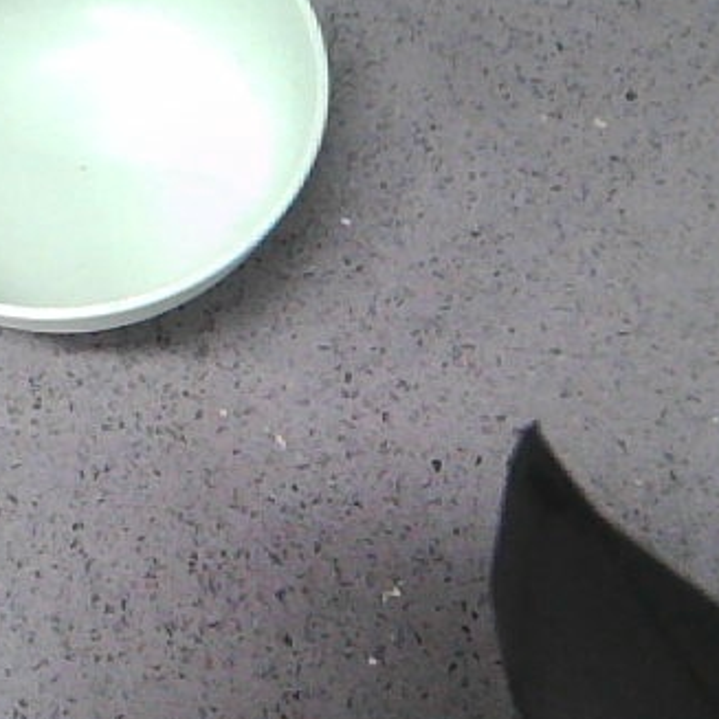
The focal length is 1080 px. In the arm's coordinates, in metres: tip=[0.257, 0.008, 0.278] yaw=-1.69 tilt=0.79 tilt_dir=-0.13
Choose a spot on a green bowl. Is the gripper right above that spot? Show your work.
Green bowl: pixel (62, 73)
Where the gripper would land: (229, 681)
Error right in the image ≈ -0.048 m
Error up in the image ≈ 0.176 m
Image right, in the arm's axes = (cos(yaw), sin(yaw)) = (cos(-1.69), sin(-1.69)) = (-0.119, -0.993)
Image up, in the arm's axes = (-sin(yaw), cos(yaw)) = (0.993, -0.119)
Move = error right × image right + error up × image up = -0.048 × (-0.119, -0.993) + 0.176 × (0.993, -0.119) = (0.180, 0.027) m
Target = tip + move = (0.257, 0.008) + (0.180, 0.027) = (0.437, 0.035) m
Length of the move = √(0.180² + 0.027²) = 0.182 m
Lined up (within 0.02 m)? 0.182 ≥ 0.02, so no
